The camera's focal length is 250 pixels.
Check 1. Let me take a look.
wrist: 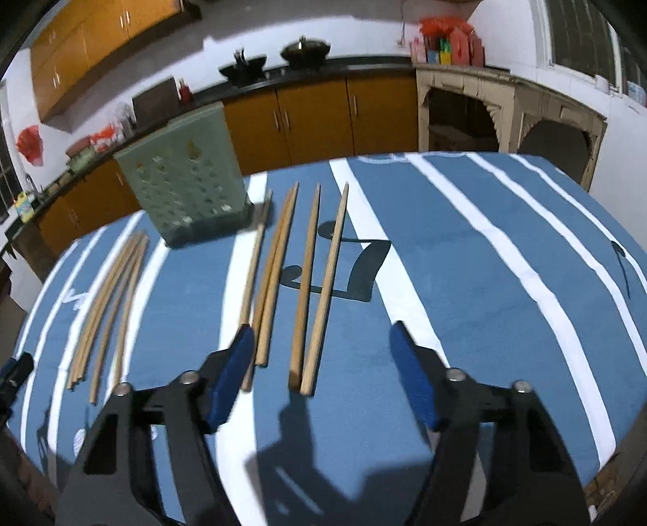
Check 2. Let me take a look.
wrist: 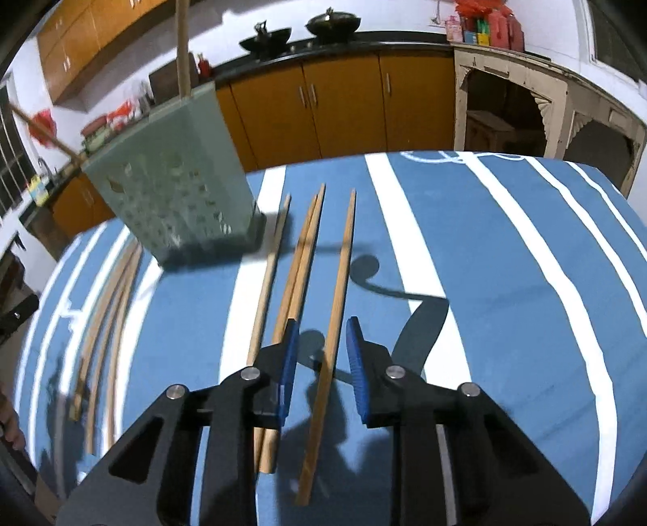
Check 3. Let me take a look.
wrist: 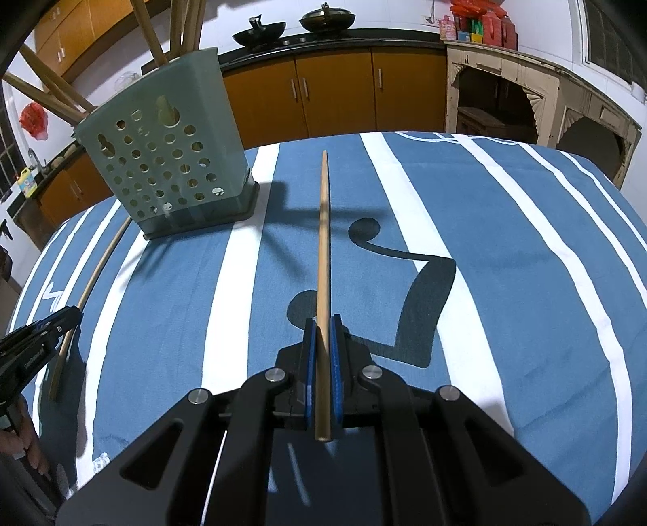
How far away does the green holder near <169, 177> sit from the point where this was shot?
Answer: Approximately 16.4 centimeters
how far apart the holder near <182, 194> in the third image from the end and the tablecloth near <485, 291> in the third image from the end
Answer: Approximately 31.8 centimeters
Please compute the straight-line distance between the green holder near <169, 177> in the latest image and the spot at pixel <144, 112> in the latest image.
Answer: Approximately 6.1 centimeters
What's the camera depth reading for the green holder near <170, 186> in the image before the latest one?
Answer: Approximately 15.9 centimeters
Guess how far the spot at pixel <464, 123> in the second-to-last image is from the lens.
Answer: Approximately 101.5 centimeters
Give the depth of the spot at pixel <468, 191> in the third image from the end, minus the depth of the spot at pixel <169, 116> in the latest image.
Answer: 16.5 centimeters
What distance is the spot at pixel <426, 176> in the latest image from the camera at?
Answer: Approximately 21.6 centimeters
